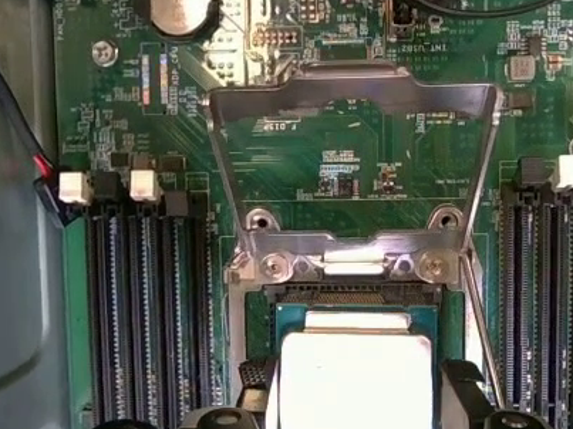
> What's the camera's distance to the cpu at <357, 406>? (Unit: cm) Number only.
14.8
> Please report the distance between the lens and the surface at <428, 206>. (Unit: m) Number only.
0.165
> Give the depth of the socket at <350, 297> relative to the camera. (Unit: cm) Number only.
16.3
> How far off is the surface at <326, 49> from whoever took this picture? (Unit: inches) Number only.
6.5
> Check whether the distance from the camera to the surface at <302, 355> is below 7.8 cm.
No
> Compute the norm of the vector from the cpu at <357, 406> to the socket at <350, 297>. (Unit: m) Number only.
0.031
